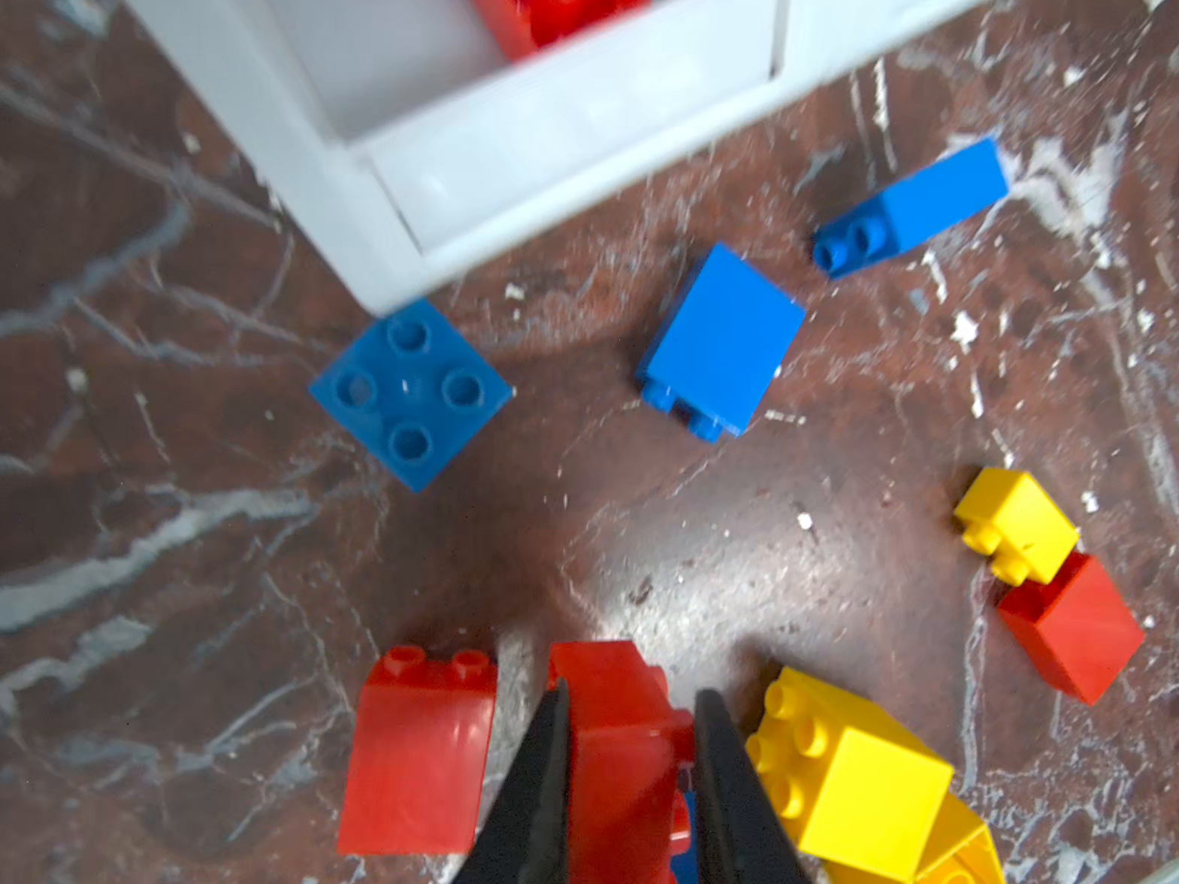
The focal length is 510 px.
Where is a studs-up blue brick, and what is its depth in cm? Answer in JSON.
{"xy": [412, 392], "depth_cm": 11.7}
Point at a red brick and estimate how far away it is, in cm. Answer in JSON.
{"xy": [619, 751], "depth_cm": 8.0}
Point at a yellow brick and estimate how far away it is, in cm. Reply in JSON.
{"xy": [852, 787], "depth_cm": 13.3}
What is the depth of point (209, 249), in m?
0.123
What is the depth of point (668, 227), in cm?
14.9
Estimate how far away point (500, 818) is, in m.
0.065
